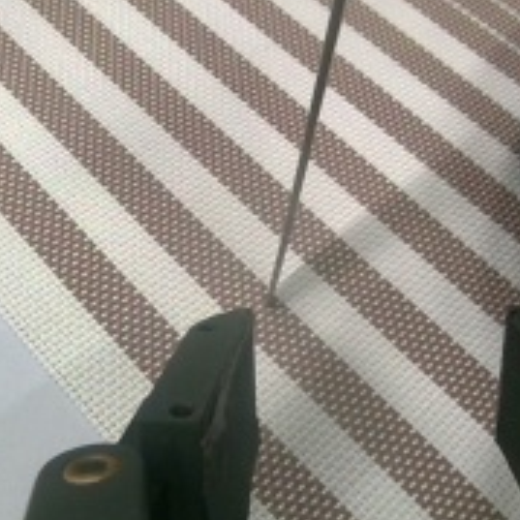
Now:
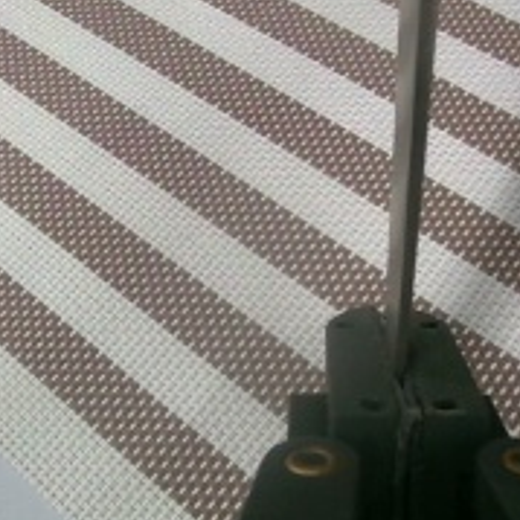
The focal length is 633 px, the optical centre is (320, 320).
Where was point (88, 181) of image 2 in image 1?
[94, 101]
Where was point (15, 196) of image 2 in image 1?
[30, 99]
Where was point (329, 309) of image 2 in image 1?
[268, 233]
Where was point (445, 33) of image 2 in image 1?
[397, 62]
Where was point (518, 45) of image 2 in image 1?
[448, 83]
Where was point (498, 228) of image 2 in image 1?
[407, 203]
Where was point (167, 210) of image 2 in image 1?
[155, 136]
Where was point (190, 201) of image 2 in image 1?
[175, 134]
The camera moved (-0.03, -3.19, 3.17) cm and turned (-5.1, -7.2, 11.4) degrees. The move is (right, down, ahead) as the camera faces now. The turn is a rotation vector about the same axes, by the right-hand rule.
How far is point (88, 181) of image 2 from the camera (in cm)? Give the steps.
Same point in image 1: (94, 101)
Lens distortion: small
Without the rotation = (94, 101) rotated by (5.1, 7.2, -11.4) degrees = (131, 88)
Shift in y = 88 - 181 = -93 px
Pixels from centre = 88 - 320 = -232 px
Depth = (focal length · move down - pixels from centre · move ahead) / shift = (633 · (-3.19) - (-232) · 3.17) / (-93) = (-2019.27 - (-735.44)) / (-93) = -1283.83 / (-93) = 13.8 cm
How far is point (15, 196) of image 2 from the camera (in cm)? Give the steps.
Same point in image 1: (30, 99)
Lens distortion: small
Without the rotation = (30, 99) rotated by (5.1, 7.2, -11.4) degrees = (72, 101)
Shift in y = 101 - 196 = -95 px
Pixels from centre = 101 - 320 = -219 px
Depth = (focal length · move down - pixels from centre · move ahead) / shift = (633 · (-3.19) - (-219) · 3.17) / (-95) = (-2019.27 - (-694.23)) / (-95) = -1325.04 / (-95) = 13.9 cm
